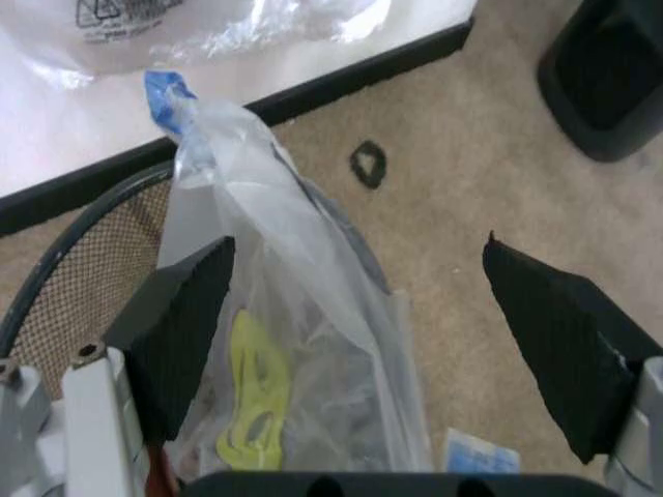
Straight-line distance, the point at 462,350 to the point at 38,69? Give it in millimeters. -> My estimate is 527 millimeters.
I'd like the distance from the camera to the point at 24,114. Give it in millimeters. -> About 340 millimeters from the camera.
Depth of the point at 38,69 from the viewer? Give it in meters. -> Maybe 0.279 meters.
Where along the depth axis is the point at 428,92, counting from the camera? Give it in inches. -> The camera is 24.8 inches from the point at 428,92.
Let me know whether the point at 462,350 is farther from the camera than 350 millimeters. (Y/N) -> Y.
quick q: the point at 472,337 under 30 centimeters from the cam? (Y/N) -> N.
